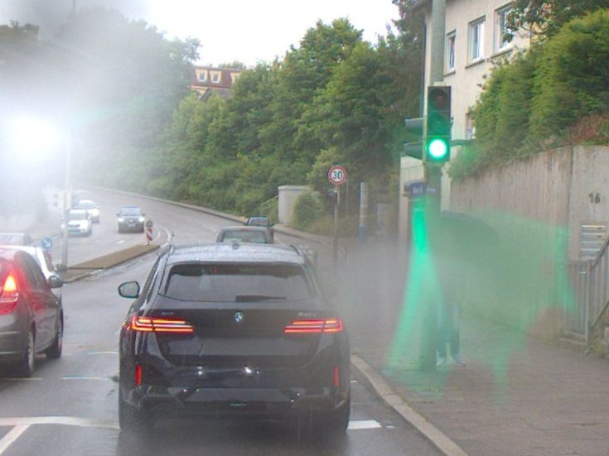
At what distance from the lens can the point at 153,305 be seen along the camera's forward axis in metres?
9.71

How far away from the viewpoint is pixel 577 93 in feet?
66.1

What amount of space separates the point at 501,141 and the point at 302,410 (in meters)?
16.6

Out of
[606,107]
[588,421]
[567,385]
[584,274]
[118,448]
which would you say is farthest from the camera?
[606,107]

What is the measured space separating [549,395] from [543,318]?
7262mm

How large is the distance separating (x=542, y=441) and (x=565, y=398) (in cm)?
264

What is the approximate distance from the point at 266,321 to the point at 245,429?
758mm

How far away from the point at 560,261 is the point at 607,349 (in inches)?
106

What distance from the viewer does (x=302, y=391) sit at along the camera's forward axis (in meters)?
9.70

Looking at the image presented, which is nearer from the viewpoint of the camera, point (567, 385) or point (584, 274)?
point (567, 385)

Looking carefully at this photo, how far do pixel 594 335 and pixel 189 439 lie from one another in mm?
9248

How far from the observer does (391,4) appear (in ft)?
216

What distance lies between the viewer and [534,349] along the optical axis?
714 inches

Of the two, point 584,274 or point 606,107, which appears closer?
point 584,274

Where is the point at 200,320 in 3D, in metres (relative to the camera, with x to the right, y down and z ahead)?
(-0.76, 0.64, 9.68)

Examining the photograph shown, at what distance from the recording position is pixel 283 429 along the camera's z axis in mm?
9714

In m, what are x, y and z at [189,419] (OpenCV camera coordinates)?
(-0.83, 1.31, 9.59)

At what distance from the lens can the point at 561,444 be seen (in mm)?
10062

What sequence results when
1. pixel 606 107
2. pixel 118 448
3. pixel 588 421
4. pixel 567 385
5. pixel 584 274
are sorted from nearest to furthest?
pixel 118 448, pixel 588 421, pixel 567 385, pixel 584 274, pixel 606 107

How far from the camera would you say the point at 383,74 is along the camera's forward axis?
75.3 meters

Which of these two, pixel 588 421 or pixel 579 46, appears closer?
pixel 588 421

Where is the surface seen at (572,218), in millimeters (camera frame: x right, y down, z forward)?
(3777, -118, 19068)

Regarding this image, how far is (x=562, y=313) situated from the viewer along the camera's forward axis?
19.4m
